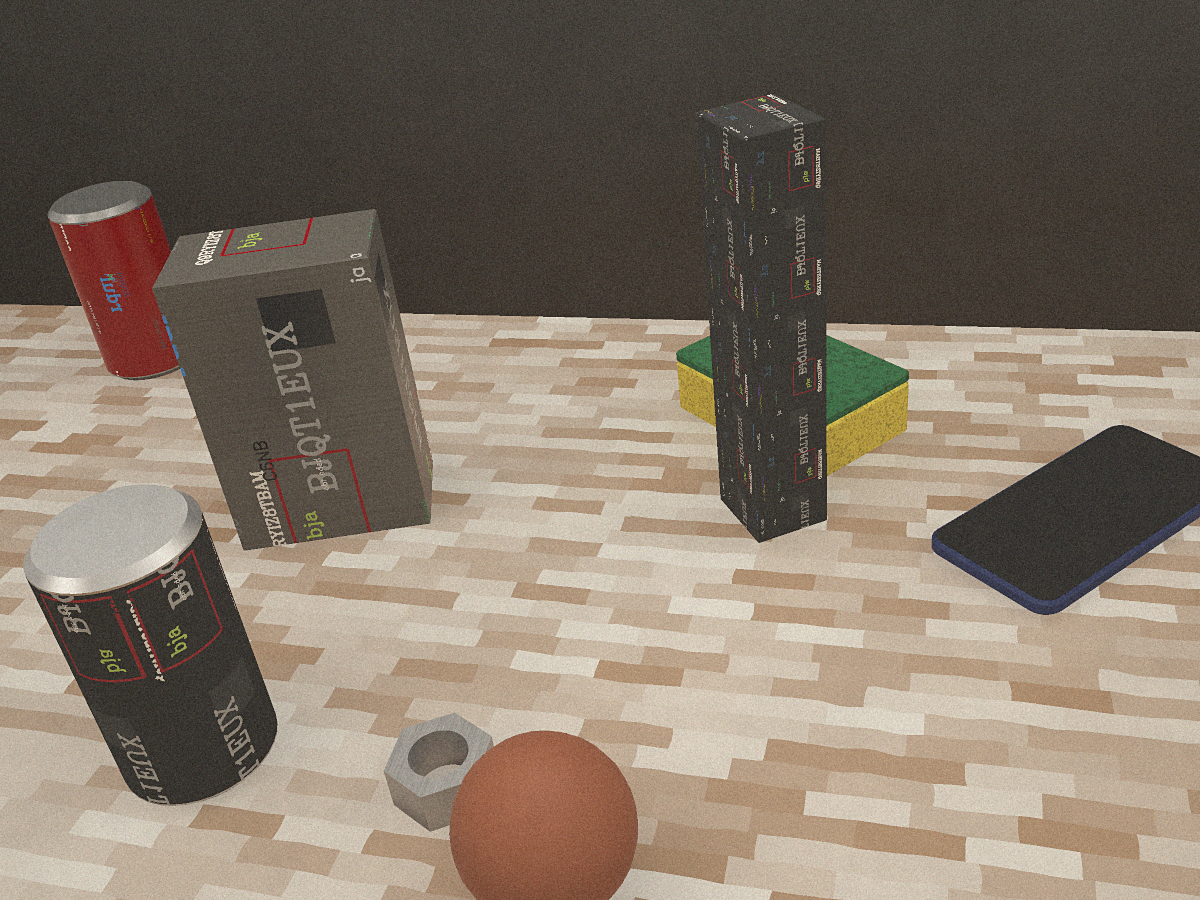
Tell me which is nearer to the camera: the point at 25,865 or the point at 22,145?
the point at 25,865

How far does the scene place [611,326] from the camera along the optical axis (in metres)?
0.805

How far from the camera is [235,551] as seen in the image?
2.079 ft

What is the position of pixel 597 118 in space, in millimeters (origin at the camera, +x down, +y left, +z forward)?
(-260, 2, 925)

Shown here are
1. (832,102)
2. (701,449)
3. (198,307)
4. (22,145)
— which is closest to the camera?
(198,307)

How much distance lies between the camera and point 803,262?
0.517 m

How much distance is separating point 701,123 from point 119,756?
0.357 meters

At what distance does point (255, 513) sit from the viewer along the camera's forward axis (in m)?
0.620

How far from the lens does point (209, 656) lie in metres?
0.458

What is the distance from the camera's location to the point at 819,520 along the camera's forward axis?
1.961 ft

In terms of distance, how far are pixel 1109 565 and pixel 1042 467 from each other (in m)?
0.080

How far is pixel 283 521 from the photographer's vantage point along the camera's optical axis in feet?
2.049

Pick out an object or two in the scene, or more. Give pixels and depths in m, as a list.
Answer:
- phone (1076, 519): 0.567 m
- ball (543, 821): 0.386 m

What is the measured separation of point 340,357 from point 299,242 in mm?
59

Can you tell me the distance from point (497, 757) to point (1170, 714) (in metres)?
0.272

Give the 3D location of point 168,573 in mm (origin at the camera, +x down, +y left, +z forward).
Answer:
(45, 159, 432)

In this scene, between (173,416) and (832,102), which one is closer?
(173,416)

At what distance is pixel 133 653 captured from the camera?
0.438m
